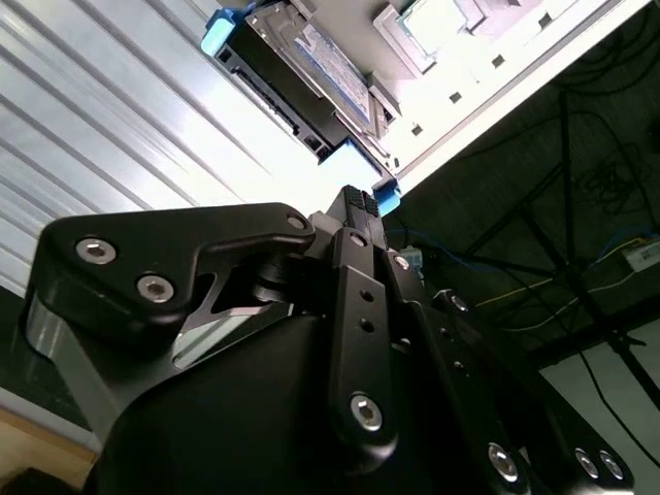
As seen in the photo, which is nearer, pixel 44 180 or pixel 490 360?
pixel 490 360

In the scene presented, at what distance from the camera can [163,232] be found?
85 millimetres

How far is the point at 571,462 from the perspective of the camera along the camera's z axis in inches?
3.17

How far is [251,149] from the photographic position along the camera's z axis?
0.367 metres

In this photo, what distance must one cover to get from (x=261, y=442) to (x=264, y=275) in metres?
0.055

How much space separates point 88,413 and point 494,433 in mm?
70

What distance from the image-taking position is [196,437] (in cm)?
5.7

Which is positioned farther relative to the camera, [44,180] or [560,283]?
[560,283]

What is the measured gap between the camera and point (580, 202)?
4.205 ft

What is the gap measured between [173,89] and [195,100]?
0.064ft

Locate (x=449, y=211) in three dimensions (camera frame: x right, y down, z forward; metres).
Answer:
(0.392, -0.109, 1.326)

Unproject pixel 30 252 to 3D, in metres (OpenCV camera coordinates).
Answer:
(-0.329, 0.007, 0.445)

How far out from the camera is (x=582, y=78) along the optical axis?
1092 mm

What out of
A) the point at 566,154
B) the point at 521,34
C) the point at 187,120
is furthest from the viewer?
the point at 566,154

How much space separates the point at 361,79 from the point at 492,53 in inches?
4.28

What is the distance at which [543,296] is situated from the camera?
1.489 m

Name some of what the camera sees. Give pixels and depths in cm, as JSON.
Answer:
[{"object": "disk", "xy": [309, 62], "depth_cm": 20.6}]

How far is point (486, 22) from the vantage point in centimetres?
28.9
